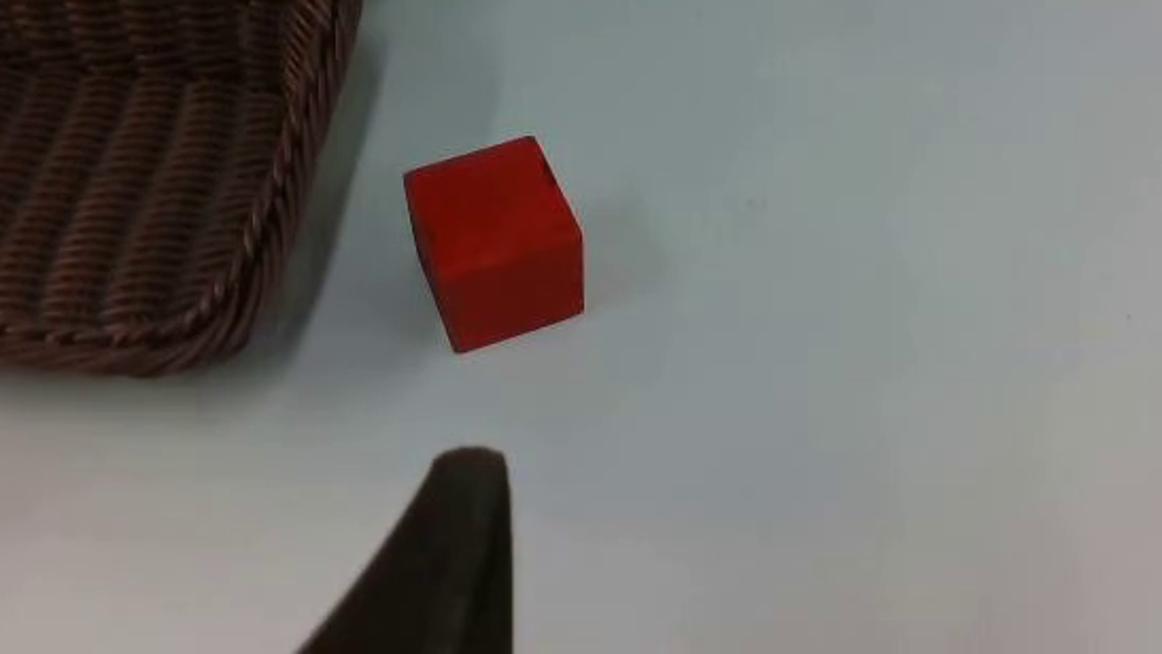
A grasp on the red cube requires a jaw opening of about 5.2 cm.
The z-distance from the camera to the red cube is 43.1 cm.
